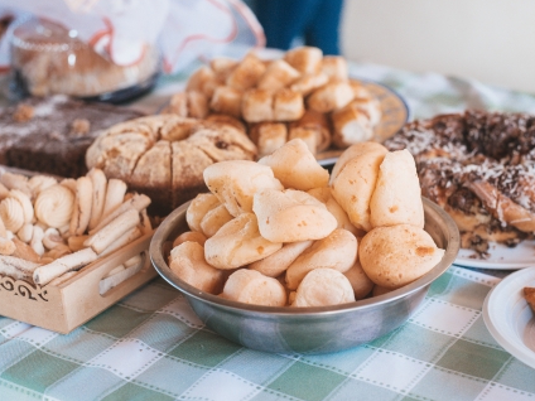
1. Using depth, how far is the plastic container at (75,66) from the baked bun at (165,155)? Measure in millimeters.
434 mm.
2. how far away is the bread roll at (357,187) from the metal bowl at (307,319)
Measure in millimeters.
134 mm.
3. Which is nearer to us in this shot, the bread roll at (357,187) or the plastic container?
The bread roll.
4. I'd like the distance from the camera to the baked bun at (165,155). Measure in millimeters.
1245 mm.
5. Depth ordering question: pixel (20,249) in front of pixel (264,145) relative to the camera? Return a boolean.
True
6. What depth would a depth sensor at the camera report for pixel (99,344)? Measure in millimeters.
1009 mm.
7. The metal bowl at (307,319) closer than 2000 mm to the lens? Return a boolean.
True
8. Give me the direct distance from pixel (20,249) to pixel (264,145). Measure in millimeters.
388 mm.
